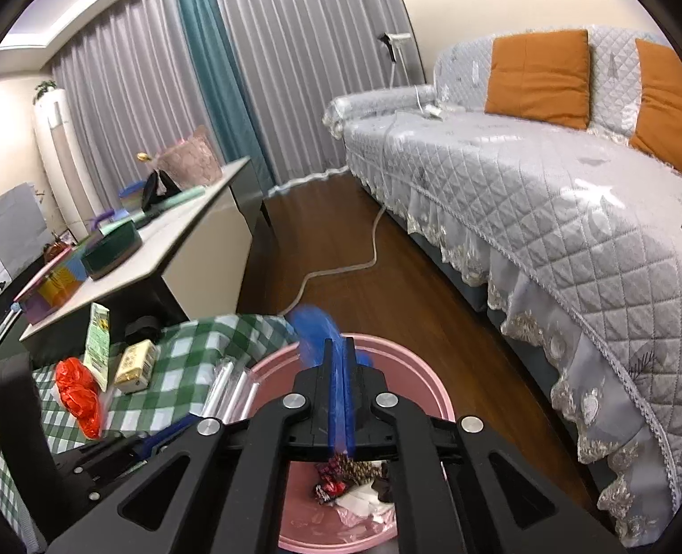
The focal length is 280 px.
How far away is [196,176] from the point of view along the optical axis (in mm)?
757

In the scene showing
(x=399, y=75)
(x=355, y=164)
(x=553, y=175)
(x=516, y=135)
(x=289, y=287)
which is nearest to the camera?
(x=553, y=175)

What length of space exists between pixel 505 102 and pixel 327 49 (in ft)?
4.905

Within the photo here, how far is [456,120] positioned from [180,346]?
3.218 ft

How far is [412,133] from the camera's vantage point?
669mm

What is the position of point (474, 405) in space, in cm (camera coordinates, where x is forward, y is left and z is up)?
(44.9, -26.2, -24.8)

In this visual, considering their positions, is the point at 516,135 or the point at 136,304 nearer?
the point at 136,304

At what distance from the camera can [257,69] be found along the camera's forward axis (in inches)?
60.05

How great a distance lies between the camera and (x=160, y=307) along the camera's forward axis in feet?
1.132

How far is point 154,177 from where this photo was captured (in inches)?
24.82

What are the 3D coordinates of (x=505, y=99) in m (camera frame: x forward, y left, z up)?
(0.726, -0.616, 0.661)

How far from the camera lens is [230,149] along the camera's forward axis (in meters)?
1.765

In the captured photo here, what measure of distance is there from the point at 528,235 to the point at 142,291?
1.820 ft

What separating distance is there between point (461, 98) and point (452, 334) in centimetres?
129.2

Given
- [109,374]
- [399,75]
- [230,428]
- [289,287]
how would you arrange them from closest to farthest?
[230,428] → [109,374] → [289,287] → [399,75]

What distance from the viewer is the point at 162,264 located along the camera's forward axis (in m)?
0.347

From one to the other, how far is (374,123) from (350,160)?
1.267 feet

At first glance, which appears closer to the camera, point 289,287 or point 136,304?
point 136,304

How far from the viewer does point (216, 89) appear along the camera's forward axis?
1.494 metres

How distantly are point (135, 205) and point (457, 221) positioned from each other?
0.958 meters

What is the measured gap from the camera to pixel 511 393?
43.8 cm

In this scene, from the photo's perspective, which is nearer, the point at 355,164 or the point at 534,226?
the point at 534,226

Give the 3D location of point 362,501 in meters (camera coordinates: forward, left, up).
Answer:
(0.340, -0.038, -0.369)
